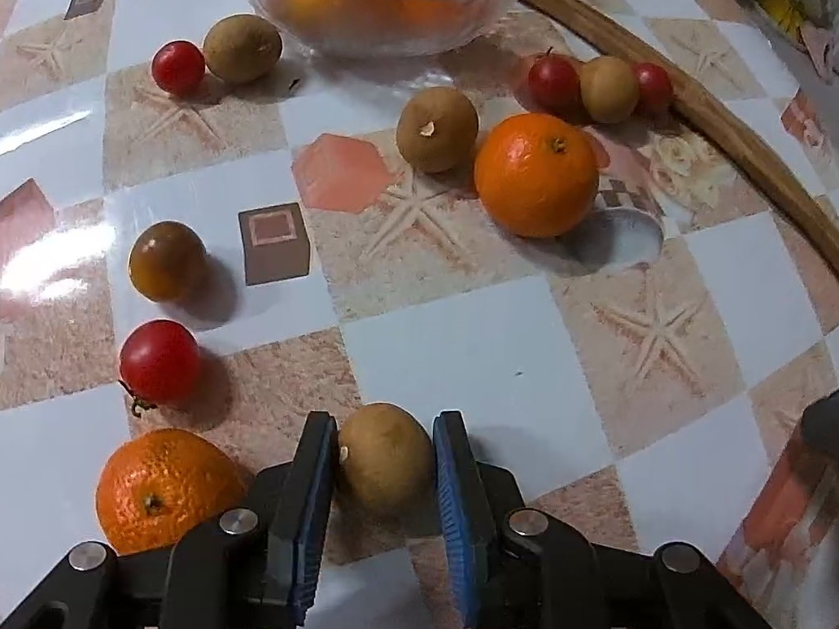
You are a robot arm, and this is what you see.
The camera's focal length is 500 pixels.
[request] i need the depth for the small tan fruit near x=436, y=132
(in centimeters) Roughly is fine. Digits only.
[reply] 14
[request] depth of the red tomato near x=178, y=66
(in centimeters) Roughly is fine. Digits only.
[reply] 15
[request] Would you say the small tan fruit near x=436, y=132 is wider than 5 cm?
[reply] No
